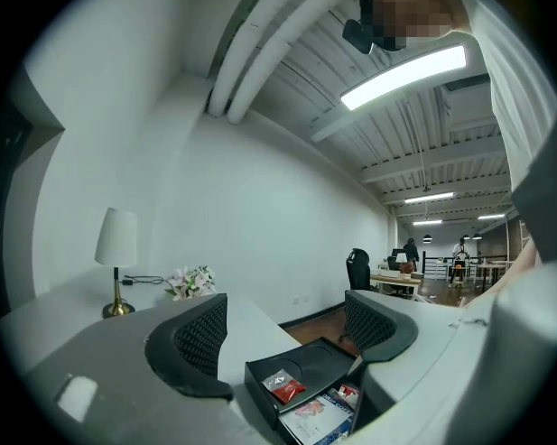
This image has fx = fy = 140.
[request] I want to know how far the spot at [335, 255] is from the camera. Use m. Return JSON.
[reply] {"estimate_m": 1.94}
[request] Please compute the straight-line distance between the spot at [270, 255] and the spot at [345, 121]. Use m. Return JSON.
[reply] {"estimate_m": 1.75}
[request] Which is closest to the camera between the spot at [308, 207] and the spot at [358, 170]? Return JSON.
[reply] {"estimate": "spot at [308, 207]"}
